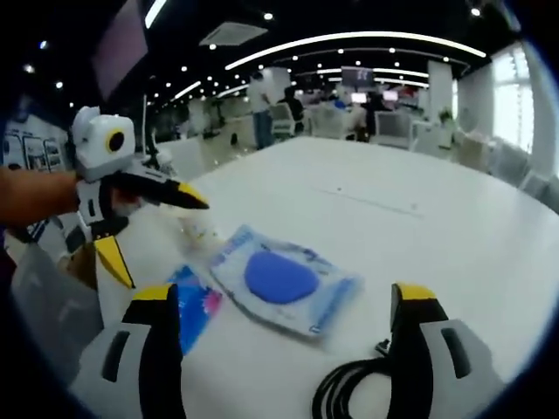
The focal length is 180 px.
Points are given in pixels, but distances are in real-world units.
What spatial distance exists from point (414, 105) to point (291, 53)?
380.8 cm

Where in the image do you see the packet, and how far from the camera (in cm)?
(194, 305), 19.5 cm

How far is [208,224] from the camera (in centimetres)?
29.9

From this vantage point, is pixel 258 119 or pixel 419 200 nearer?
pixel 419 200

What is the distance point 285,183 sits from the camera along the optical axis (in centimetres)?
52.1

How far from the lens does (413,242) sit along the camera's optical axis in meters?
0.266

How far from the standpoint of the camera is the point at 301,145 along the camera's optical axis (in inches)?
36.10

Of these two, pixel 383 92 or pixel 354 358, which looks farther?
pixel 383 92

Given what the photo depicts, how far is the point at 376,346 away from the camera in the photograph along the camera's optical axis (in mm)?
134

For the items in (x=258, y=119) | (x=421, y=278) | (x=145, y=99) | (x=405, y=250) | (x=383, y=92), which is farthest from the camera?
(x=383, y=92)

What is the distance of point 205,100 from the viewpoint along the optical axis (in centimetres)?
451.6

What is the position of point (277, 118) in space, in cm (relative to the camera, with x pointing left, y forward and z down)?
(10.0, 282.0, -145.4)

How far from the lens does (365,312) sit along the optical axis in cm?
18.4

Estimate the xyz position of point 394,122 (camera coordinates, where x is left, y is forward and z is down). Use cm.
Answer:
(-119.9, 159.8, -90.6)

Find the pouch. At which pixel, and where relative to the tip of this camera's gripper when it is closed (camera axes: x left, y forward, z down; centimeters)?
(279, 278), offset (1.6, 11.2, 4.2)

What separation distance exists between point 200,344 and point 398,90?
235.11 inches

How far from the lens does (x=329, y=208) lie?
0.392 metres

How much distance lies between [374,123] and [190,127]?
4.841m

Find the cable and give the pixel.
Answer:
(349,388)

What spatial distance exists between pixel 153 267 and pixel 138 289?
0.187ft

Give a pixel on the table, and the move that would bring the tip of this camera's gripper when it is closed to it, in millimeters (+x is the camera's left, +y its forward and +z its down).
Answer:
[437, 218], offset (-328, 178, -28)
